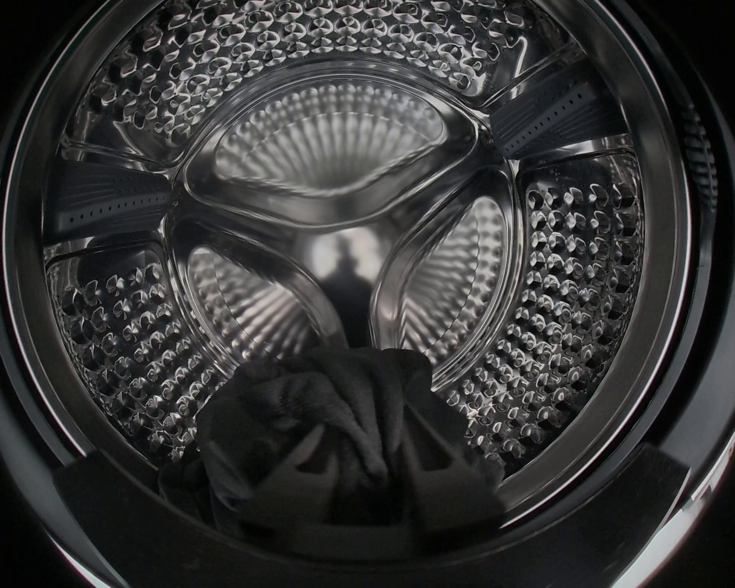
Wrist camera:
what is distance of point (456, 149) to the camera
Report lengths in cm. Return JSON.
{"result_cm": 18.5}
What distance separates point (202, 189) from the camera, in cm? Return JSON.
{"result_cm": 17.8}
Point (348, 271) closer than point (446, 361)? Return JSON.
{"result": true}
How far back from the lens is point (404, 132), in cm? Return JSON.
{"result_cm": 18.6}
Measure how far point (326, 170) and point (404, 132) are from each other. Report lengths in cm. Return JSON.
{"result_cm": 10.1}
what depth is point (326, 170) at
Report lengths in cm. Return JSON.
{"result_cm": 18.9}
